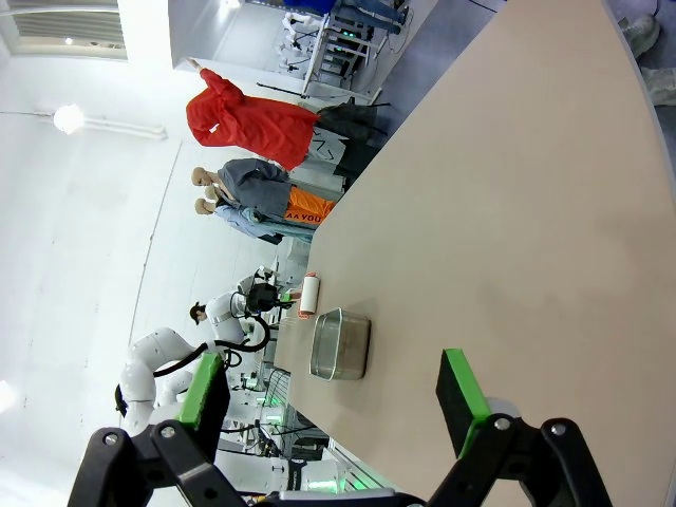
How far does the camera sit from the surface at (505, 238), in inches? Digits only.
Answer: 13.5
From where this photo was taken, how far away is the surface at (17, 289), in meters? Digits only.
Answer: 3.472
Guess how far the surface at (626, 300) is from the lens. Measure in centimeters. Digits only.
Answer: 19.8
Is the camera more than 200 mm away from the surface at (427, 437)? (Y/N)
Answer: Y
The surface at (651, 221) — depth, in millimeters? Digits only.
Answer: 187
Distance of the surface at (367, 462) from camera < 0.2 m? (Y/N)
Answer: N
